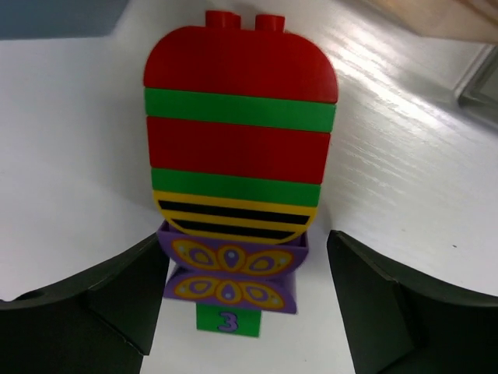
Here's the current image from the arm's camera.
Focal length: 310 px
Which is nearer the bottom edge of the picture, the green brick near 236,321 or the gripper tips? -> The green brick near 236,321 is nearer the bottom of the picture than the gripper tips.
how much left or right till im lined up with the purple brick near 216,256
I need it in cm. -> Just about 1.3 cm to the left.
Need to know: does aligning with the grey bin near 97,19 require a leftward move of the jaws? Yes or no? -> Yes
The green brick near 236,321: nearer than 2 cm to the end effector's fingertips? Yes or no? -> No
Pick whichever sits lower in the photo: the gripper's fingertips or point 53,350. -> In the photo, point 53,350 appears lower than the gripper's fingertips.
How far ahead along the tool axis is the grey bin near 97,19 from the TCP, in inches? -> 1.6 in ahead.
